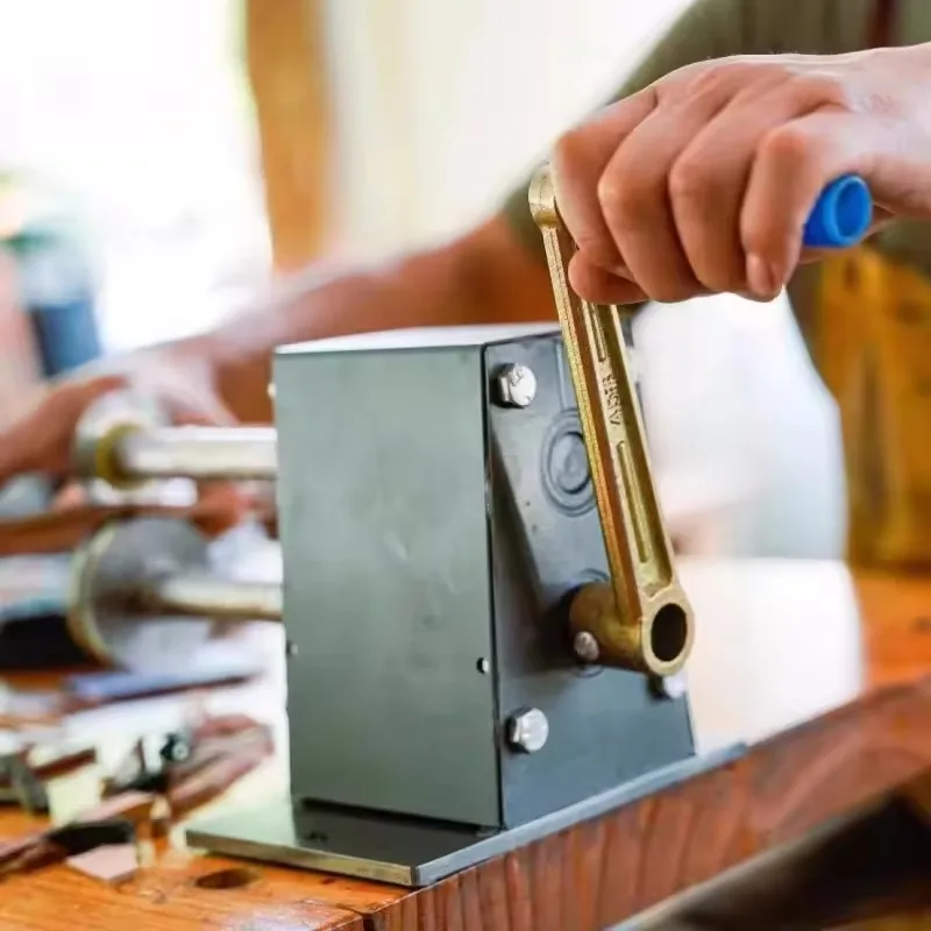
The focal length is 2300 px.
The estimated width of the machine side panel near (388,581) is 6.7 cm.
The estimated width of the blurred metal rod near (197,453) is 2.4 cm.
In the comparison of the machine side panel near (388,581) and the machine metal base plate, the larger is the machine metal base plate.
